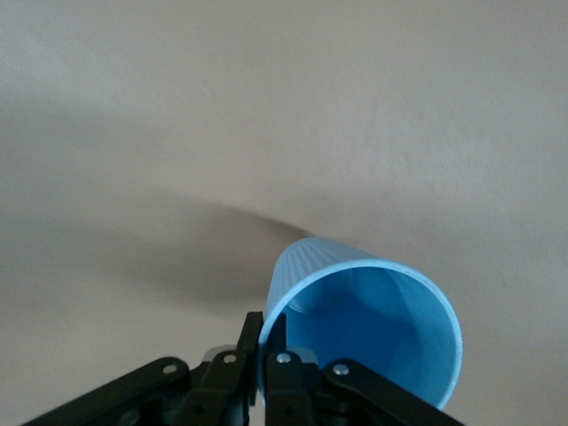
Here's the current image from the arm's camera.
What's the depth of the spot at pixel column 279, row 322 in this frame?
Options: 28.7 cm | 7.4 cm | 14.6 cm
14.6 cm
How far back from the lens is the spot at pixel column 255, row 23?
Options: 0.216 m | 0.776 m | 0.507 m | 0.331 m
0.216 m
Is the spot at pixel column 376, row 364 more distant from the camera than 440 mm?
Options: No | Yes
No
